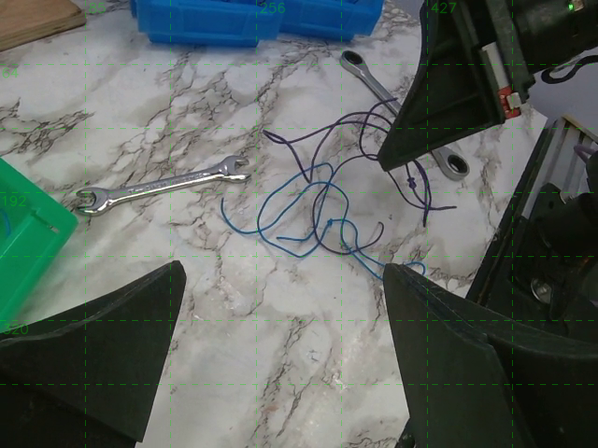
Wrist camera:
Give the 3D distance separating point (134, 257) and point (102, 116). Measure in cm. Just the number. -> 14.7
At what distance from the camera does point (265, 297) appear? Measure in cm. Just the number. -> 29.6
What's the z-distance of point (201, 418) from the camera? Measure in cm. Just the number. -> 24.0
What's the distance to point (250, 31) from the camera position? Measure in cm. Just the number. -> 41.2
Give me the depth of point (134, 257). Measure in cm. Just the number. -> 27.8
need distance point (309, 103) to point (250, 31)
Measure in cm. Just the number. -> 10.3
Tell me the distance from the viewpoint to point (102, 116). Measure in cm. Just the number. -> 33.3
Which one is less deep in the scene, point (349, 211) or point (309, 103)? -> point (349, 211)
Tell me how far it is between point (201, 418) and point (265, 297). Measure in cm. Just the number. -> 9.7
